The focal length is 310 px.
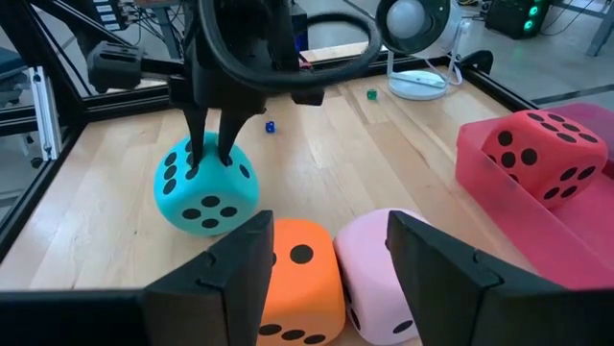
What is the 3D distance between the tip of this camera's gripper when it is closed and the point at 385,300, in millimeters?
130

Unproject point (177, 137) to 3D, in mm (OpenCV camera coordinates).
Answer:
(-210, -53, 506)

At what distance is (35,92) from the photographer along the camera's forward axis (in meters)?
0.490

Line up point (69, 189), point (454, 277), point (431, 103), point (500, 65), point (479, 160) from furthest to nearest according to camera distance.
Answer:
point (500, 65) > point (431, 103) > point (69, 189) > point (479, 160) > point (454, 277)

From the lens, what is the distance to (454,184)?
38.4 centimetres

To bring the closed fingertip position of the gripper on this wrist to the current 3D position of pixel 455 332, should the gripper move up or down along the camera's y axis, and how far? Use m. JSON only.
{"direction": "down", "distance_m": 0.017}

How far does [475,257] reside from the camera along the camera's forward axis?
0.071m

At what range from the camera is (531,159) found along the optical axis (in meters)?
0.294

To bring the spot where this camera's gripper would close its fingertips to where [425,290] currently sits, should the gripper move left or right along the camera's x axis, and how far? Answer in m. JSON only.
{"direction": "right", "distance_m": 0.021}

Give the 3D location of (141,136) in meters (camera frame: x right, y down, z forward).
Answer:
(-0.273, -0.056, 0.515)

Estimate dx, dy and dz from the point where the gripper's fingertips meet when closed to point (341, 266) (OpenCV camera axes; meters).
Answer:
(0.016, 0.055, 0.129)

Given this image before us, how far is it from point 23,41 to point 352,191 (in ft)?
1.768

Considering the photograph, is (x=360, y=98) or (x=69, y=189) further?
(x=360, y=98)

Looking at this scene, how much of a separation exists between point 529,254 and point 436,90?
1.098 ft

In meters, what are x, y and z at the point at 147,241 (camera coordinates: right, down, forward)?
(-0.179, 0.080, 0.349)

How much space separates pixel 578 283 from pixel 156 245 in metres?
0.394

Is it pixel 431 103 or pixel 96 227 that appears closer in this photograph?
pixel 96 227

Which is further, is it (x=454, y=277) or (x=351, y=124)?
(x=351, y=124)

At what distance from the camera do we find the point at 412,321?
0.223m

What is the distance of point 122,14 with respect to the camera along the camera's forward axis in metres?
1.651

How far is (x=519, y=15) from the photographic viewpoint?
290.5cm

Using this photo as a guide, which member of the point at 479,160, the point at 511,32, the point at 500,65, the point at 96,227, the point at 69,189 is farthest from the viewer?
the point at 511,32

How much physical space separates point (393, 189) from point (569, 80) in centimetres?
275.9

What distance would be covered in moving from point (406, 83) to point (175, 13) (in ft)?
5.041

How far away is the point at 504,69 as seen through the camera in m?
2.490

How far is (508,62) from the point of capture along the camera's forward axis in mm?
2577

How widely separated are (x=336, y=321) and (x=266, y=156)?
273 mm
